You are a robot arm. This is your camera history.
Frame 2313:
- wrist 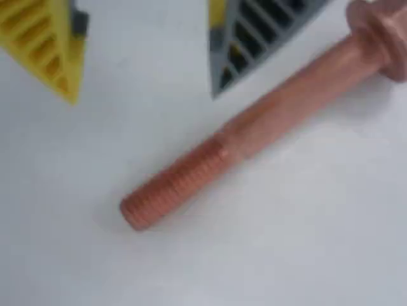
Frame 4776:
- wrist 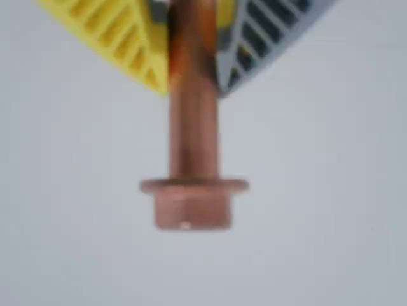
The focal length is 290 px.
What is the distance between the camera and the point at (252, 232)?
roughly 0.400 m
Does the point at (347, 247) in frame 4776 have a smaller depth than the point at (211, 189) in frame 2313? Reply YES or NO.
NO
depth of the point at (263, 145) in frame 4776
roughly 0.395 m
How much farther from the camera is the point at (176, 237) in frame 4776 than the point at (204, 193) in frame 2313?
0.238 m
